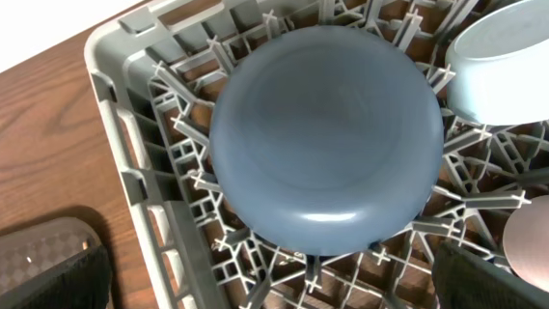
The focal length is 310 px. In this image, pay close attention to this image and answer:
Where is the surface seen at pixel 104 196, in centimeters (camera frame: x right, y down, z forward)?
(-19.4, 4.8, 35.6)

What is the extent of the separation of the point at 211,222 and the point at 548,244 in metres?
0.283

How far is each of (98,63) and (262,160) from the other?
0.589 ft

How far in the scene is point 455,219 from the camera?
28.7 centimetres

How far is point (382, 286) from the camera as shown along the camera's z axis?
0.984ft

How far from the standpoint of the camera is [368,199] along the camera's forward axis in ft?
0.702

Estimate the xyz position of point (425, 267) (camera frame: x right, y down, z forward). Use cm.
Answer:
(14.3, 10.7, 29.3)

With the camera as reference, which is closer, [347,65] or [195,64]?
[347,65]

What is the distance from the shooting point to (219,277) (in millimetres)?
313

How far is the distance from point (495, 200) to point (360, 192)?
0.135 metres

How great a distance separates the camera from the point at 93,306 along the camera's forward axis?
0.086m

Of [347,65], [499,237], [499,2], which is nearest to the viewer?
[347,65]

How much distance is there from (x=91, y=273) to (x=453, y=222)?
0.293 m

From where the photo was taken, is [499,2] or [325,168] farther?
[499,2]

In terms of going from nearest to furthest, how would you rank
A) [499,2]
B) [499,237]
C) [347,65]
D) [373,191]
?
[373,191], [347,65], [499,237], [499,2]

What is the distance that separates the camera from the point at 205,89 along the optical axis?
0.357 m

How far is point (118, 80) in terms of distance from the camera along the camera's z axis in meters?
0.301

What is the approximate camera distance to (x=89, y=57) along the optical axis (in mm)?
276

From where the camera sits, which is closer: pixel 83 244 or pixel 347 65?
pixel 347 65

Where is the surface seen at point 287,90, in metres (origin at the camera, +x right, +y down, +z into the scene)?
(0.010, -0.049, 0.240)

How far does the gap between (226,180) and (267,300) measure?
0.146 m

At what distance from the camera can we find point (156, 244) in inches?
9.61

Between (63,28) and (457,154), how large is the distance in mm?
473
